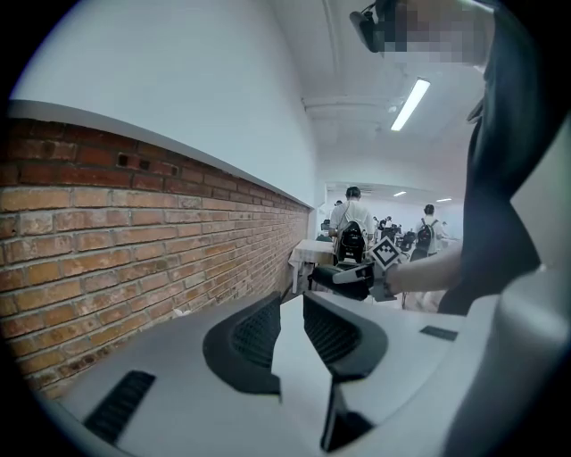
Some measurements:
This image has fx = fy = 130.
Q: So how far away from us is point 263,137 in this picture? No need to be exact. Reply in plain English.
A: Along the camera's viewing axis, point 263,137 is 72 cm out.
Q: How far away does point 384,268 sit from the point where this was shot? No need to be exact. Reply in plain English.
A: The estimated depth of point 384,268 from the camera is 28 cm.
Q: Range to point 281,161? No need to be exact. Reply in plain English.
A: The depth at point 281,161 is 101 cm.
